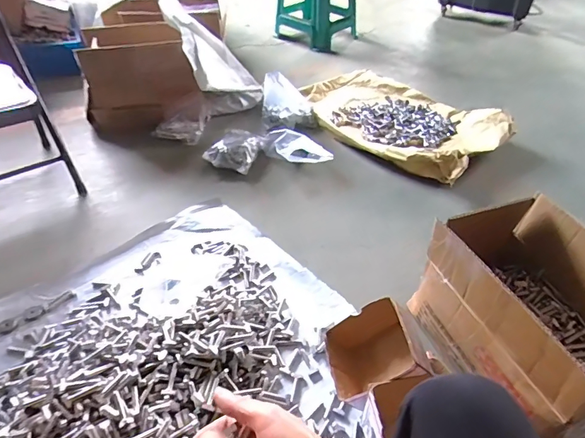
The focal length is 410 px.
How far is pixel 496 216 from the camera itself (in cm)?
83.4

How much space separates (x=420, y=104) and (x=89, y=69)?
1.12 meters

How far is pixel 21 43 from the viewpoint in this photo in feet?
5.71

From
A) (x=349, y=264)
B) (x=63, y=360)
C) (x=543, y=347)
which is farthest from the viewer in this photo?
(x=349, y=264)

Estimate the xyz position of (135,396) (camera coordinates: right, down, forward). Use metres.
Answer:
(-0.246, 0.282, 0.677)

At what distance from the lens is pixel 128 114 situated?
139.1cm

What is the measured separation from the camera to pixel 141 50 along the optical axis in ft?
4.26

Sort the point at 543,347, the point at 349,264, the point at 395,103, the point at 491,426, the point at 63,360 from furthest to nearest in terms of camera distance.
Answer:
1. the point at 395,103
2. the point at 349,264
3. the point at 63,360
4. the point at 543,347
5. the point at 491,426

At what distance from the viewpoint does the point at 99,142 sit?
1381 mm

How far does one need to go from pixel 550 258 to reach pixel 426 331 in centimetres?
27.7

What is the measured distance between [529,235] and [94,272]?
0.93 m

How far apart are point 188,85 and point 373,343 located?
1046 mm

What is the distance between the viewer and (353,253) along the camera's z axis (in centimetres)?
109.1

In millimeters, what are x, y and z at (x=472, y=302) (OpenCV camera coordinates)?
(295, 136, 645)

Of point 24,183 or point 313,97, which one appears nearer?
point 24,183

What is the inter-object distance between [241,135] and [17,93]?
1.829ft

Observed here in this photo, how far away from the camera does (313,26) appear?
6.393 ft

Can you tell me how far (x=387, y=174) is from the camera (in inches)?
48.01

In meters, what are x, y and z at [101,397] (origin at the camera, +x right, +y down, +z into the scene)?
(-0.290, 0.275, 0.658)

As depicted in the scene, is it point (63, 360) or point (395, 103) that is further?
point (395, 103)

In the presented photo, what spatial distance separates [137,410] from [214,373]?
0.13 m

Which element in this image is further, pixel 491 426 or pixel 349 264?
pixel 349 264

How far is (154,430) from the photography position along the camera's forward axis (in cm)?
64.2
